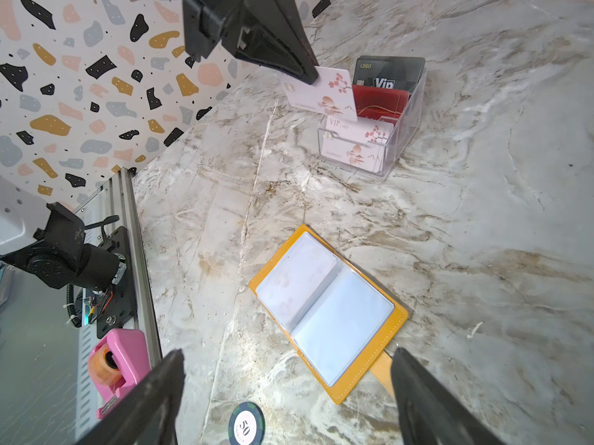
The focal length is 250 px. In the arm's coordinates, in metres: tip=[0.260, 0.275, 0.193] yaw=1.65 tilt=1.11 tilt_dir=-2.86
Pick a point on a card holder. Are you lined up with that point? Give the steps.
Card holder: pixel (338, 319)
Spot straight below the gripper: (360, 386)
Offset right in the image ≈ -0.010 m
Offset up in the image ≈ 0.054 m
Image right, in the arm's axes = (cos(yaw), sin(yaw)) = (cos(1.65), sin(1.65)) = (-0.079, 0.997)
Image up, in the arm's axes = (-sin(yaw), cos(yaw)) = (-0.997, -0.079)
Move = offset right × image right + offset up × image up = -0.010 × (-0.079, 0.997) + 0.054 × (-0.997, -0.079) = (-0.053, -0.014) m
Target = tip + move = (0.260, 0.275) + (-0.053, -0.014) = (0.207, 0.261) m
Length of the move = √((-0.053)² + (-0.014)²) = 0.055 m
Lined up (within 0.02 m)? 0.055 ≥ 0.02, so no
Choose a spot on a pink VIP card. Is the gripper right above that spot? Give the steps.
Pink VIP card: pixel (326, 98)
Spot straight below the gripper: (360, 386)
Offset right in the image ≈ 0.026 m, after correcting for the viewing angle (in raw pixels, the point is left of the landing spot)
Offset up in the image ≈ 0.218 m
Image right, in the arm's axes = (cos(yaw), sin(yaw)) = (cos(1.65), sin(1.65)) = (-0.079, 0.997)
Image up, in the arm's axes = (-sin(yaw), cos(yaw)) = (-0.997, -0.079)
Move = offset right × image right + offset up × image up = 0.026 × (-0.079, 0.997) + 0.218 × (-0.997, -0.079) = (-0.219, 0.009) m
Target = tip + move = (0.260, 0.275) + (-0.219, 0.009) = (0.041, 0.284) m
Length of the move = √((-0.219)² + 0.009²) = 0.219 m
Lined up (within 0.02 m)? 0.219 ≥ 0.02, so no
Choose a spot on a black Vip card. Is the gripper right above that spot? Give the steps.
Black Vip card: pixel (390, 71)
Spot straight below the gripper: (360, 386)
Offset right in the image ≈ 0.102 m
Offset up in the image ≈ 0.303 m
Image right, in the arm's axes = (cos(yaw), sin(yaw)) = (cos(1.65), sin(1.65)) = (-0.079, 0.997)
Image up, in the arm's axes = (-sin(yaw), cos(yaw)) = (-0.997, -0.079)
Move = offset right × image right + offset up × image up = 0.102 × (-0.079, 0.997) + 0.303 × (-0.997, -0.079) = (-0.310, 0.078) m
Target = tip + move = (0.260, 0.275) + (-0.310, 0.078) = (-0.050, 0.353) m
Length of the move = √((-0.310)² + 0.078²) = 0.320 m
Lined up (within 0.02 m)? 0.320 ≥ 0.02, so no
